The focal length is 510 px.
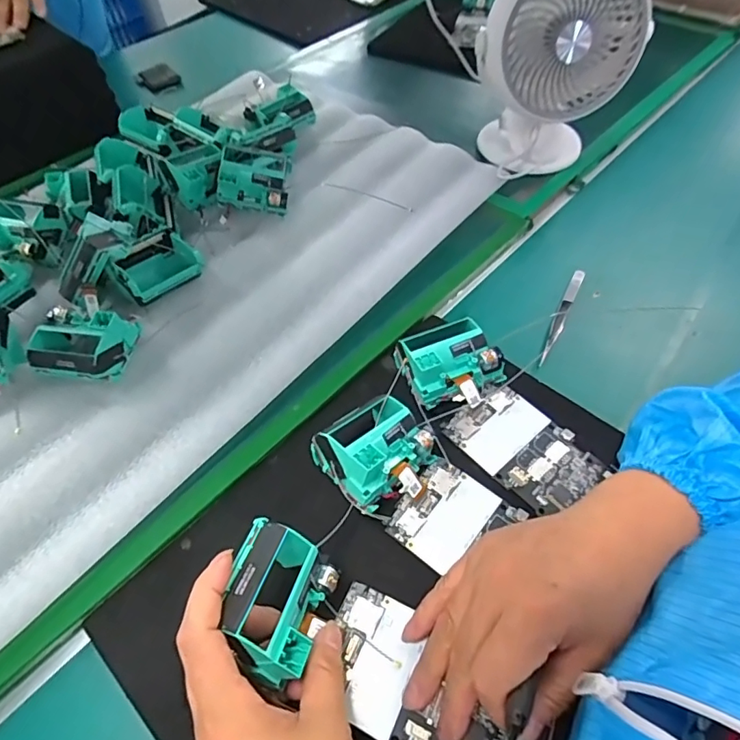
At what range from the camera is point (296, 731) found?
8.85 inches

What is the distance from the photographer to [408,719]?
0.908ft

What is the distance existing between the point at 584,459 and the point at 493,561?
0.137m

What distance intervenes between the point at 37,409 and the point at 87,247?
0.434 feet

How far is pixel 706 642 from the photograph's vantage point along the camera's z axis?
21.8cm

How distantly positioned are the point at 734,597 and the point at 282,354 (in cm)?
32.6

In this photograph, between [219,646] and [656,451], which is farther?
[656,451]

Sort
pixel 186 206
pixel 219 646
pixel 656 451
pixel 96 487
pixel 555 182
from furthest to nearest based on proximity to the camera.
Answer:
pixel 555 182
pixel 186 206
pixel 96 487
pixel 656 451
pixel 219 646

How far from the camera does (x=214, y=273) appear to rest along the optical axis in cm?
47.3

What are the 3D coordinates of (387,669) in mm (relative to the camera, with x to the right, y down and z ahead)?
(10, 172, 292)

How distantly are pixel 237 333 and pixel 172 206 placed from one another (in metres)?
0.183

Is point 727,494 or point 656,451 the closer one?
point 727,494

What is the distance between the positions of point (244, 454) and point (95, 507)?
104mm

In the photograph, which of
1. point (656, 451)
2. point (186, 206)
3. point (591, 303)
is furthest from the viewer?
point (591, 303)

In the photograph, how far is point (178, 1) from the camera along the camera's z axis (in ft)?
5.485

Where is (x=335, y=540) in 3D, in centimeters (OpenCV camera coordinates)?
(-2.2, 10.9, 32.6)

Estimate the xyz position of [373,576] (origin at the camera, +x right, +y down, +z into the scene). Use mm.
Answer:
(2, 129, 318)

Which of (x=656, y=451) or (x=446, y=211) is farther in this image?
(x=446, y=211)

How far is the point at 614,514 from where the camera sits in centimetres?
27.4

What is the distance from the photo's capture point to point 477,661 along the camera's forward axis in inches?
9.63

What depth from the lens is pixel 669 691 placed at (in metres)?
0.195

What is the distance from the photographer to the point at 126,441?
376mm

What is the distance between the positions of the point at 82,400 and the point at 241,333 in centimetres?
13.3
